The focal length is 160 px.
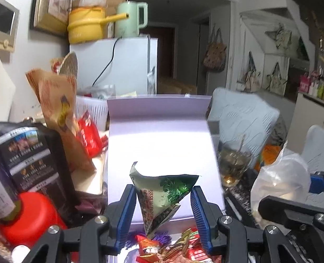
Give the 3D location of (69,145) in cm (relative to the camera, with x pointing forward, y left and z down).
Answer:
(26.2, 17.0, 2.2)

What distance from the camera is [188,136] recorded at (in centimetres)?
34.1

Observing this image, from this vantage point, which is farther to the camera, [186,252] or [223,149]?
[223,149]

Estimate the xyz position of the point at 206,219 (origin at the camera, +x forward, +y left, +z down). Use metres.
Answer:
(0.074, -0.024, 0.046)

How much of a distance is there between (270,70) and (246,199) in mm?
2302

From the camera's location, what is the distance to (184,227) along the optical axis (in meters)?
0.266

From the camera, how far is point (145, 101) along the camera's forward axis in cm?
32.6

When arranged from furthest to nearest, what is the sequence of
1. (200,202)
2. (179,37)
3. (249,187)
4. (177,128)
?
(179,37) → (249,187) → (177,128) → (200,202)

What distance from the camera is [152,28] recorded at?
314.6cm

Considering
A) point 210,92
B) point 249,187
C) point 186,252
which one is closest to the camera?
point 186,252

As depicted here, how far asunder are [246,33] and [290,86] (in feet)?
3.695

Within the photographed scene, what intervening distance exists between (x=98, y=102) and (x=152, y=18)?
129.79 inches

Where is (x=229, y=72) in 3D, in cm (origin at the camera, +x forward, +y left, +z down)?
(173.1, -81.3, -72.3)

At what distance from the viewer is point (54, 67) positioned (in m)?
0.525

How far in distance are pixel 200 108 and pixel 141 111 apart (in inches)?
5.17

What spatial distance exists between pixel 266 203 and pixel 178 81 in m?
1.419

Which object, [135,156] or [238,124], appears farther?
[238,124]

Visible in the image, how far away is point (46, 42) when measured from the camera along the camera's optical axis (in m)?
0.533

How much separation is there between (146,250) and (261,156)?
4.655 feet

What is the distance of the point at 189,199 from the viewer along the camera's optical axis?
275 millimetres

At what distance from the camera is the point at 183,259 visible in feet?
0.594

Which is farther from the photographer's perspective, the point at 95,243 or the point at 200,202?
the point at 200,202

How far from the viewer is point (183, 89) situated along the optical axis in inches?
41.53
